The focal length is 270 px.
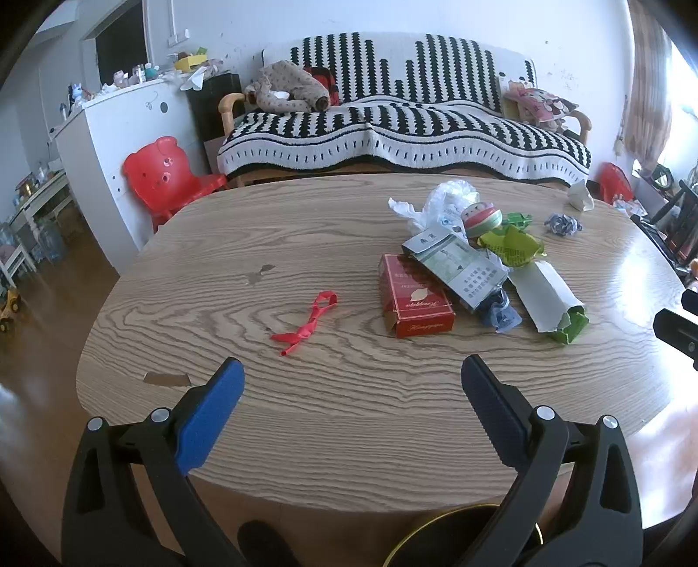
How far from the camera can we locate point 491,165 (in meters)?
0.865

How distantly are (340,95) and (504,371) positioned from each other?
144.0cm

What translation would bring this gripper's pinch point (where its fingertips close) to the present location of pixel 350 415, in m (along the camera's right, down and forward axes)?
(0.001, 0.072, 0.066)

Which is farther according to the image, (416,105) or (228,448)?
(416,105)

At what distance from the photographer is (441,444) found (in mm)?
171

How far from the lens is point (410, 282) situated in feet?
0.855

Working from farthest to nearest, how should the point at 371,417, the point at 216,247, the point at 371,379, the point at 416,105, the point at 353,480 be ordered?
the point at 416,105 → the point at 216,247 → the point at 371,379 → the point at 371,417 → the point at 353,480

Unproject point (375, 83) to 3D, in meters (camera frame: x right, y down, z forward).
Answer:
(0.137, -1.045, 1.114)

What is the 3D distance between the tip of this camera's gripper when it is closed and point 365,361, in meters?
0.108

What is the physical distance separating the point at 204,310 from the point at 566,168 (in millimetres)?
1331

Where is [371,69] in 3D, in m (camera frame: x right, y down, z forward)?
(0.113, -1.125, 1.078)

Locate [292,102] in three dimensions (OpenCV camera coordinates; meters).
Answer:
(-0.247, -0.783, 0.957)

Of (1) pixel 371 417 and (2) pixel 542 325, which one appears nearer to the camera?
(1) pixel 371 417

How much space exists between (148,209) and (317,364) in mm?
1142

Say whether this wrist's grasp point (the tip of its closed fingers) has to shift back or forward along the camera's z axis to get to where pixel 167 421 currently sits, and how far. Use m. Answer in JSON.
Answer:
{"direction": "back", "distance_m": 0.071}

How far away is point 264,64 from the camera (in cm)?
108.8

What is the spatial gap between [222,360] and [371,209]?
12.18 inches

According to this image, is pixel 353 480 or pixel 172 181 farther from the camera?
pixel 172 181

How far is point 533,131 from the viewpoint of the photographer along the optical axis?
2.604 ft

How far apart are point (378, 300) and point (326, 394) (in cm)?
11.4

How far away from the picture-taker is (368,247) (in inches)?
13.64

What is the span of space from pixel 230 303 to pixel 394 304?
7.39 inches

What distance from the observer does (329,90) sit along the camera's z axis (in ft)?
3.537

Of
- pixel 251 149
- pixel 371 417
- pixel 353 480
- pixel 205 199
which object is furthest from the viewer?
pixel 251 149

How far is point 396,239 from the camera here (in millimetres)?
354

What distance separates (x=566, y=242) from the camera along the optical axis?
0.335 m

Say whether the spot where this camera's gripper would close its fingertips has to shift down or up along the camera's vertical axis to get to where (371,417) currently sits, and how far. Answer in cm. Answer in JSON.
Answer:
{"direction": "down", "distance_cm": 7.2}
